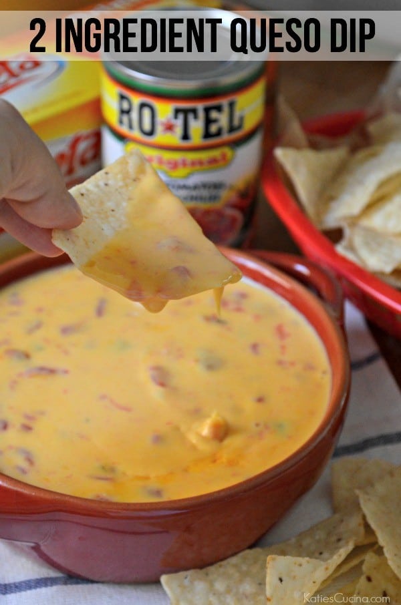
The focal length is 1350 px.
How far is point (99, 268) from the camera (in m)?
0.446
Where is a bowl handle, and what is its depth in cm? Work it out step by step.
Pixel: (309, 279)
Edges: (252, 250), (343, 304)
Apparent size = sqrt((343 - 252)**2 + (304 - 250)**2) = 106 px
True size ~ 4.2 cm
Depth = focal length * true size / apparent size = 1350 * 4.2 / 106 = 53.5 cm
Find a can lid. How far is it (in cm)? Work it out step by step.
Pixel: (190, 68)
Edges: (113, 75), (264, 60)
Apparent size = sqrt((264 - 113)**2 + (75 - 60)**2) = 152 px
True size ~ 6.2 cm
Depth = focal length * true size / apparent size = 1350 * 6.2 / 152 = 55.1 cm
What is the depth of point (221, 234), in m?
0.583
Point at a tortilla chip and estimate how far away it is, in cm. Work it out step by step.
Pixel: (252, 565)
Edges: (170, 599), (363, 525)
Apparent size = sqrt((363 - 170)**2 + (599 - 525)**2) = 207 px
True size ~ 7.0 cm
Depth = focal length * true size / apparent size = 1350 * 7.0 / 207 = 45.7 cm
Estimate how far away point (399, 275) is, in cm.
54.5
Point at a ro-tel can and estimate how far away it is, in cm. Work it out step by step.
Pixel: (192, 131)
Edges: (105, 57), (252, 216)
Apparent size = sqrt((252 - 105)**2 + (216 - 57)**2) = 217 px
True size ~ 8.9 cm
Depth = focal length * true size / apparent size = 1350 * 8.9 / 217 = 55.4 cm
